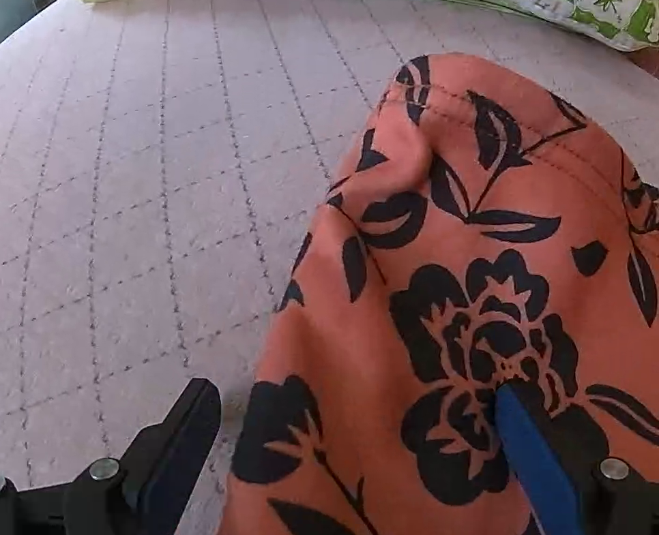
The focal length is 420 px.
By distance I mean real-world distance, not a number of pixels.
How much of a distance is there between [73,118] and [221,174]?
110 mm

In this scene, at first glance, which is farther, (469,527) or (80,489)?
(469,527)

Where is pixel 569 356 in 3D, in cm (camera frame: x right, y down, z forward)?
(7.9, 2.9, 12.0)

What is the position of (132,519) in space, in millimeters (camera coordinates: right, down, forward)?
(-38, 47, 62)

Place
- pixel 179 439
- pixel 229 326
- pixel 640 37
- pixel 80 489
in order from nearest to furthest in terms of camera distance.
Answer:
pixel 80 489, pixel 179 439, pixel 229 326, pixel 640 37

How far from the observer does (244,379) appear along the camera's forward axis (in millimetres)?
132

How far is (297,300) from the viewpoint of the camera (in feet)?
0.365

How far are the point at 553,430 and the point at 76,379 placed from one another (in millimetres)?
150

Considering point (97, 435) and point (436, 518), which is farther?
point (97, 435)

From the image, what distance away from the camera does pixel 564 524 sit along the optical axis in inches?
2.43

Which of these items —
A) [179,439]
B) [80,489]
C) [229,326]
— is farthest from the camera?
[229,326]

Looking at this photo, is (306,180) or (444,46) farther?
(444,46)

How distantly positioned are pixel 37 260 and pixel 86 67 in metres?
0.154

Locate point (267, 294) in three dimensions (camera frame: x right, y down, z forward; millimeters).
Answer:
(-22, 9, 146)

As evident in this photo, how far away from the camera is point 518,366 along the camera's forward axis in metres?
0.117

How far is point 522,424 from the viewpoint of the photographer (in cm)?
9.1

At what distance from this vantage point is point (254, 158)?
178 mm

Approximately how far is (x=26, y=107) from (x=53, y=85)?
24 mm

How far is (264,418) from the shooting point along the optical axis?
3.65 inches

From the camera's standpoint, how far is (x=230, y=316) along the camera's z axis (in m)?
0.142

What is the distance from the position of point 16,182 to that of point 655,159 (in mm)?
393

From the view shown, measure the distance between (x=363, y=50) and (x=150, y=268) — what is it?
18.3 centimetres

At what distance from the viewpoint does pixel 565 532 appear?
6.1cm
